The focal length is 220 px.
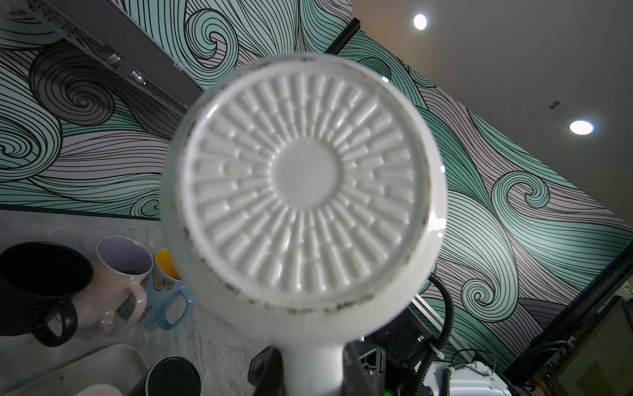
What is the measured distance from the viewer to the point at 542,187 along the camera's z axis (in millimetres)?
651

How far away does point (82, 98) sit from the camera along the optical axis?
42.0 centimetres

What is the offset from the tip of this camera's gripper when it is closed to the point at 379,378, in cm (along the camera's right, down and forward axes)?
(7.9, 13.7, 16.1)

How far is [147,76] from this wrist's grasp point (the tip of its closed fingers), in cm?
40.5

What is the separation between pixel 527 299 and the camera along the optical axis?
62.4 centimetres

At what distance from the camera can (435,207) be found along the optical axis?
0.060 m

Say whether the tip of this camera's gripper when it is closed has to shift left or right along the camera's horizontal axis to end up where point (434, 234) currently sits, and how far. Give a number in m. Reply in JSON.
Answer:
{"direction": "right", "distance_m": 0.033}

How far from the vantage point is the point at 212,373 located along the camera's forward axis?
465 mm

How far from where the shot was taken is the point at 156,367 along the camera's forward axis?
29.7cm

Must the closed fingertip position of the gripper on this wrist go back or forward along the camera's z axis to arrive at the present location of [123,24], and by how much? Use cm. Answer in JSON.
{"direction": "forward", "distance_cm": 18.4}

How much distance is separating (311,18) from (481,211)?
29.77 inches

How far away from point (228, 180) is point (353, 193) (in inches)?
1.42

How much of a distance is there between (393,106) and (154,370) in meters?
0.398

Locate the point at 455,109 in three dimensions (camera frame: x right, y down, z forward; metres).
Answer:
(0.473, -0.290, 0.729)

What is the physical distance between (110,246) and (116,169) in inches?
10.39

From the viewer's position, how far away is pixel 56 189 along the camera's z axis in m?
0.480

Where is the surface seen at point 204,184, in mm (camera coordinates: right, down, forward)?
(-30, -5, 61)

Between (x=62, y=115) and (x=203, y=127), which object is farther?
(x=62, y=115)

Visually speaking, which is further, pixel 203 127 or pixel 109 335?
pixel 109 335

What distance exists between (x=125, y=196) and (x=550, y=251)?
120.1 cm

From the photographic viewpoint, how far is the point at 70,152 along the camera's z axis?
45.9 centimetres

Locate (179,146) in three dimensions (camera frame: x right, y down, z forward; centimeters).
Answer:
(-3.6, -1.5, 6.1)

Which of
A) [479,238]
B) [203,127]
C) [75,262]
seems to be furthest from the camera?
[479,238]

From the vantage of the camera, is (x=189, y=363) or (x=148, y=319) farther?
(x=148, y=319)

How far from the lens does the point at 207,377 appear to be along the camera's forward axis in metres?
0.451

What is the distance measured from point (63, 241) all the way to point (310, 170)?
2.027ft

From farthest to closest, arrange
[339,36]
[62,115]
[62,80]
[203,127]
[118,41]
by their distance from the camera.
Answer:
[339,36] > [62,115] > [62,80] > [118,41] > [203,127]
